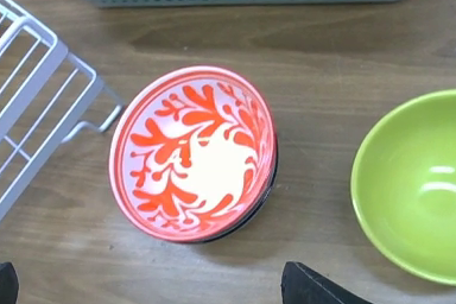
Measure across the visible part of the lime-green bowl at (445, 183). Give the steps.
Physical span ~ 10.9 cm
Endpoints: (447, 90), (447, 283)
Span in the image = 283 - 90 = 193 px
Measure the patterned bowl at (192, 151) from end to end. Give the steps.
Physical span ~ 11.4 cm
Endpoints: (192, 67), (192, 241)
Span in the image = 241 - 67 = 174 px
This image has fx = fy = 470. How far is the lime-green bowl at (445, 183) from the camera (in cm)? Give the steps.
Distance = focal length * physical span / span in the image = 470 * 10.9 / 193 = 26.5 cm
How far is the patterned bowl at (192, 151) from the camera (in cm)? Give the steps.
Distance = focal length * physical span / span in the image = 470 * 11.4 / 174 = 30.8 cm
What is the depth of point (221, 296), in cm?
34.4
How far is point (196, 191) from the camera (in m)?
0.334
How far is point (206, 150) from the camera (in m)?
0.337
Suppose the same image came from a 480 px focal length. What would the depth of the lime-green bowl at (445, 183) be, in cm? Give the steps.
Distance = focal length * physical span / span in the image = 480 * 10.9 / 193 = 27.1 cm
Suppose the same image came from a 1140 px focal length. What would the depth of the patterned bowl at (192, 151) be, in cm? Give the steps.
Distance = focal length * physical span / span in the image = 1140 * 11.4 / 174 = 74.7 cm
